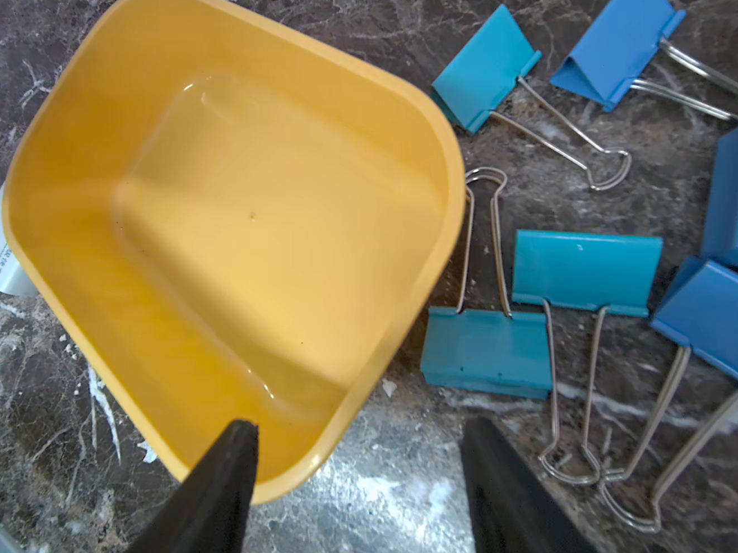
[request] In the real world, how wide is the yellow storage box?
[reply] 16.4 cm
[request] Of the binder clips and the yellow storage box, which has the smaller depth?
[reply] the binder clips
